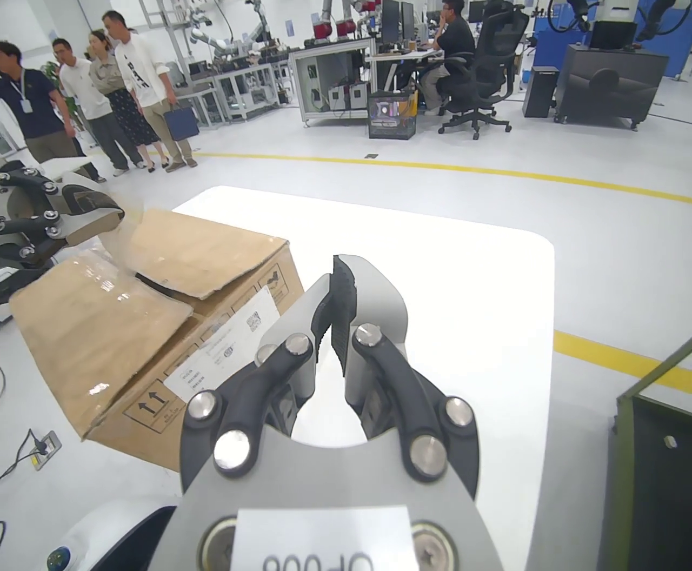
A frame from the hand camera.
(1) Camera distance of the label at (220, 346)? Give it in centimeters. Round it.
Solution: approximately 27 centimeters
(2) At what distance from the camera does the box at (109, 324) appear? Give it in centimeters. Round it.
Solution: approximately 24 centimeters
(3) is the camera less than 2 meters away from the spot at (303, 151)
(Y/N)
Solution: N
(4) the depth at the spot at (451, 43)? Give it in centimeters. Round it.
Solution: approximately 253 centimeters
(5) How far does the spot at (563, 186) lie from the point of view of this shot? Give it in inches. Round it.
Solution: approximately 66 inches
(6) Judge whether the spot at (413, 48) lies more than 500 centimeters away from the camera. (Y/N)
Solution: N
